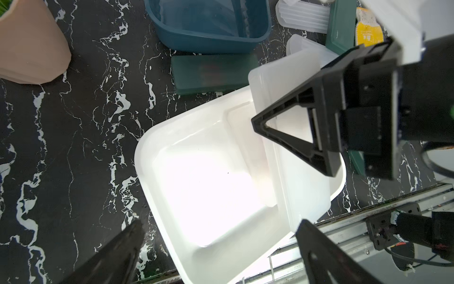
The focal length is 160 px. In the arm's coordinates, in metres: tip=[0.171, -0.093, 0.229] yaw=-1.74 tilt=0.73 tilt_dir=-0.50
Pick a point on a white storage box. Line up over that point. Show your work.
White storage box: pixel (152, 157)
Where the gripper would land: (189, 192)
Error right in the image: about -0.068 m
Error up in the image: about 0.058 m
Image right, in the arm's axes = (cos(yaw), sin(yaw)) = (cos(-1.74), sin(-1.74)) = (-0.168, -0.986)
Image up, in the arm's axes = (-sin(yaw), cos(yaw)) = (0.986, -0.168)
Move = error right * image right + error up * image up = -0.068 * (-0.168, -0.986) + 0.058 * (0.986, -0.168) = (0.069, 0.057) m
New position = tip + move = (0.171, -0.093) + (0.069, 0.057) = (0.240, -0.036) m
Distance to move = sqrt(0.069^2 + 0.057^2) = 0.089 m
Lined up before moving (within 0.02 m)? 0.089 >= 0.02, so no
